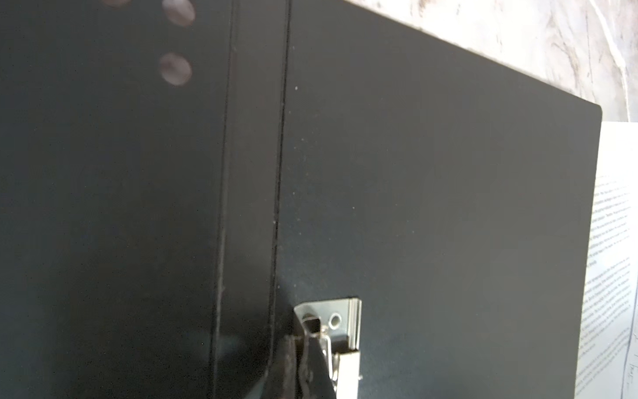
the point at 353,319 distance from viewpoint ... 11.3 cm.
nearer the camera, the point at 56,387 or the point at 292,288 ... The point at 56,387.
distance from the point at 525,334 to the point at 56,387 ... 22.2 cm.
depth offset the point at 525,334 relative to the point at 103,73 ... 11.6 cm.
